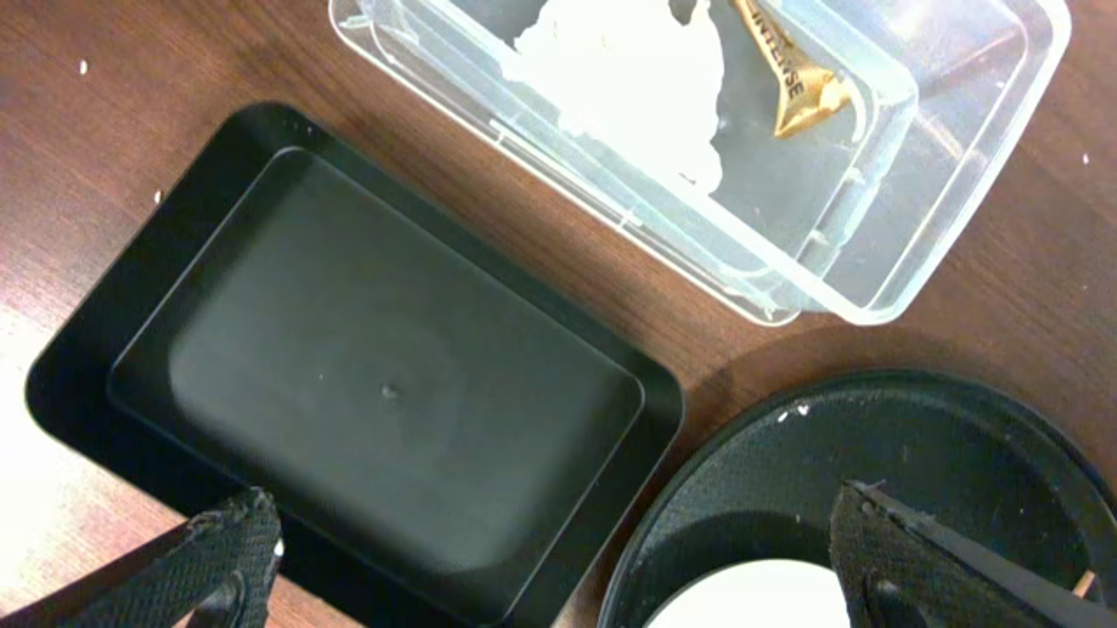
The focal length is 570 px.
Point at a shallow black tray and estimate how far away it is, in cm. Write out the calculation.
Position in the image: (308, 349)
Endpoints: (132, 243), (591, 561)
Apparent size = √((591 - 132)² + (561 - 243)²) = 558 px
Actual size ≈ 28.1 cm
Depth = focal length · actual size / apparent size = 570 · 28.1 / 558 = 28.7 cm
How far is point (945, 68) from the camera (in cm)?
32.8
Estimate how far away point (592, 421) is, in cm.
32.7
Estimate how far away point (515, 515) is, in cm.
31.9
